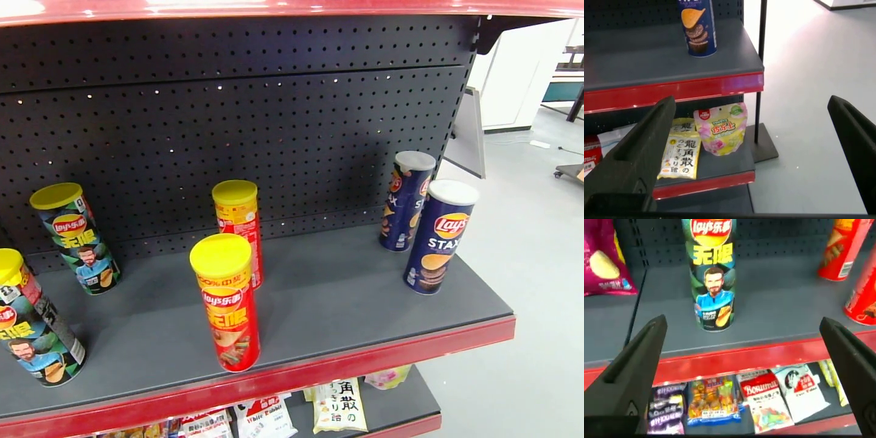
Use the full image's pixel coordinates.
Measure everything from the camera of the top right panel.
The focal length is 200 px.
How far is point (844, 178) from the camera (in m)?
1.286
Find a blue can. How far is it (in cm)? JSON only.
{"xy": [698, 27], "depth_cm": 39.9}
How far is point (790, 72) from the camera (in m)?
2.027
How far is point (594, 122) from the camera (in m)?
0.817
